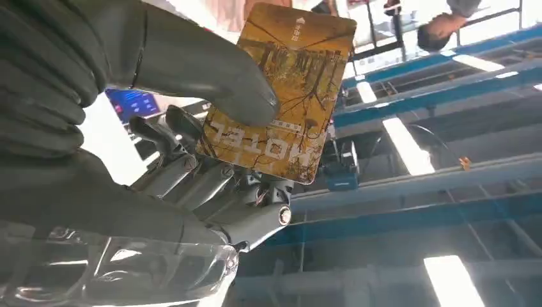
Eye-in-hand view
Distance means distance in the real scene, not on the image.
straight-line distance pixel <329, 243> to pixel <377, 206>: 2.0 feet
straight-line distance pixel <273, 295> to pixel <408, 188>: 4.9 feet
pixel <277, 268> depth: 7.9 feet
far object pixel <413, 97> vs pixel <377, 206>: pixel <413, 97>
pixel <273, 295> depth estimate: 7.4 feet
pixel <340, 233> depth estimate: 7.9 feet
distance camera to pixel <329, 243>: 8.4 feet
